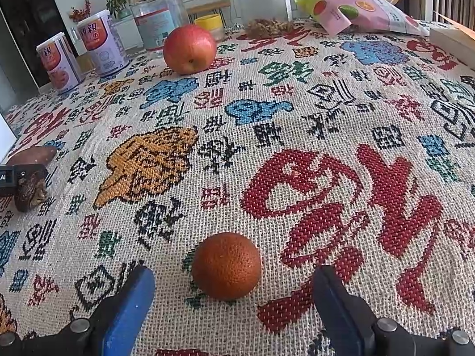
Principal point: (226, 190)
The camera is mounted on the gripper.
Where in 3D space is the red apple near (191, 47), relative to the camera? Use the camera axes x right, y down, z forward and give the answer in meters. -> [-0.047, -0.178, 0.286]
